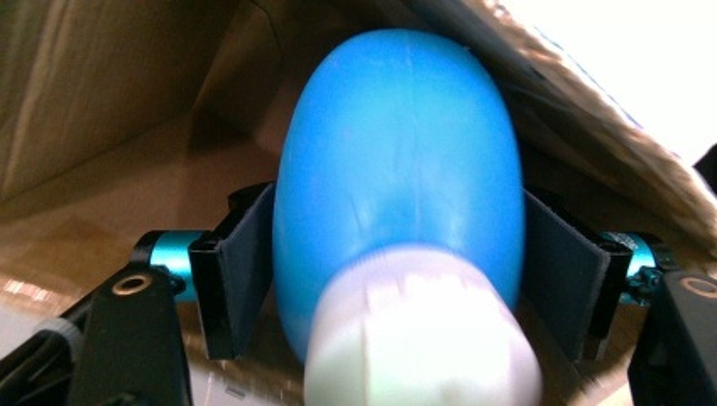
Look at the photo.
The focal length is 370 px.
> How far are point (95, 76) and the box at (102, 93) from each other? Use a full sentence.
Point (95, 76) and the box at (102, 93) sit about 0.9 centimeters from each other.
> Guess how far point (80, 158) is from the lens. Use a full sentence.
Looking through the camera, point (80, 158) is about 11.3 centimeters away.
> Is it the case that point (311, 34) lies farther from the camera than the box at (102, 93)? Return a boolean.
True
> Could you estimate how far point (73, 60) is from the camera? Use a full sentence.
The depth of point (73, 60) is 8.7 centimeters.
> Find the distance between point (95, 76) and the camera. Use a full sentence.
Point (95, 76) appears at a camera distance of 9.9 centimeters.
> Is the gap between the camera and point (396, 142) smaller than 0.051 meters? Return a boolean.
False
